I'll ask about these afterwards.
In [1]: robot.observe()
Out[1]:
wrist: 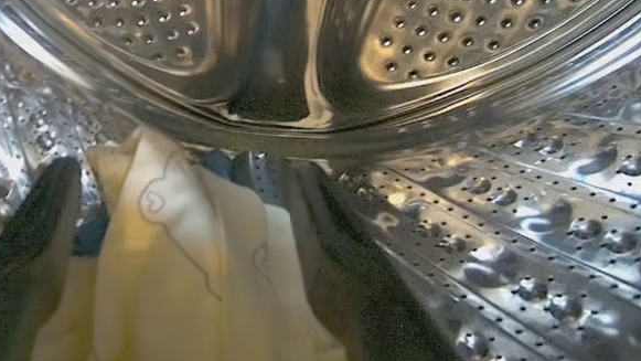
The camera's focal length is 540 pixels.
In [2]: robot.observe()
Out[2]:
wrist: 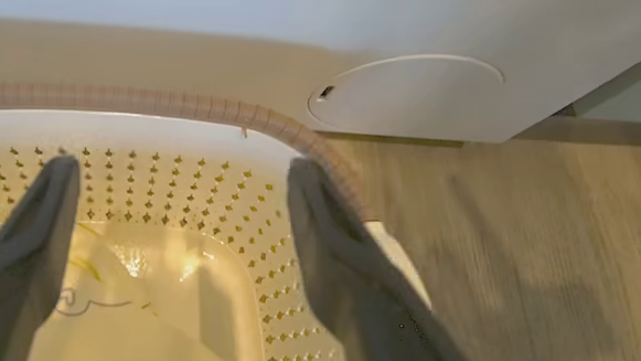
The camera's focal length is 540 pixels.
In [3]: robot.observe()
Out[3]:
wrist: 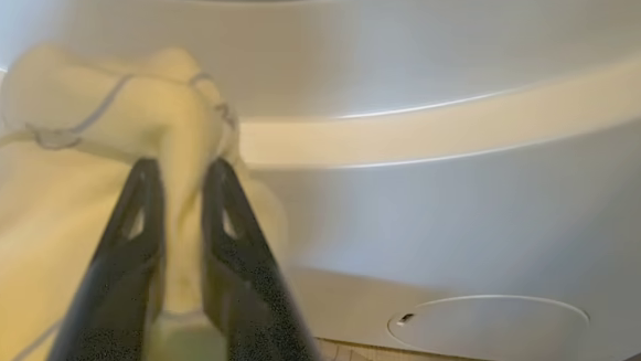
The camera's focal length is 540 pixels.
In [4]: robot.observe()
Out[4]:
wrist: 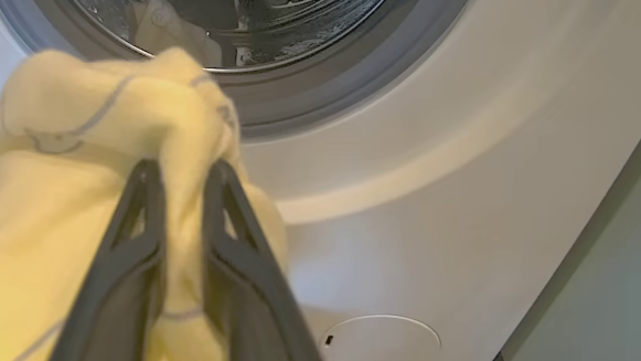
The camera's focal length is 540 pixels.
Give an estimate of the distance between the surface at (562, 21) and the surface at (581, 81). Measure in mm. About 40 mm.
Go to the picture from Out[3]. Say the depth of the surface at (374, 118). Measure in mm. It's about 232 mm away.
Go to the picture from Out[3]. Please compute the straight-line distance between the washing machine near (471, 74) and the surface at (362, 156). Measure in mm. approx 53 mm
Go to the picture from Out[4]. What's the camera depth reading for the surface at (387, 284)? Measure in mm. Approximately 508 mm.
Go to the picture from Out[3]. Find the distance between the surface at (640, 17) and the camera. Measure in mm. I'd estimate 192 mm.
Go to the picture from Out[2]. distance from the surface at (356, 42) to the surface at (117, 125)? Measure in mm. 130 mm or so.
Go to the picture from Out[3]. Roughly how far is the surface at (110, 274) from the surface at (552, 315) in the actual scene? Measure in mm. Somewhere around 332 mm.
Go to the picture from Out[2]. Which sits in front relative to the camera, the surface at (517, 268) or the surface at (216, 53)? The surface at (216, 53) sits closer.
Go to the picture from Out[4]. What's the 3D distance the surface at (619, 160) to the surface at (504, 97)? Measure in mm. That's roughly 94 mm.
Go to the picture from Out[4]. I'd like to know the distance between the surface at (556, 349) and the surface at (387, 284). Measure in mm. Around 184 mm.
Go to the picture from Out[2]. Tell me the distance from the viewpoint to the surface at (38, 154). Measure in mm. 263 mm or so.
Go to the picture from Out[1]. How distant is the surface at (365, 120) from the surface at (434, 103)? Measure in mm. The distance is about 47 mm.
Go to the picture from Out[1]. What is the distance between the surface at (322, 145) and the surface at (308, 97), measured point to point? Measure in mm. Estimated: 36 mm.
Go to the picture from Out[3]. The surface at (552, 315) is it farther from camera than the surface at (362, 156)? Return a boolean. True
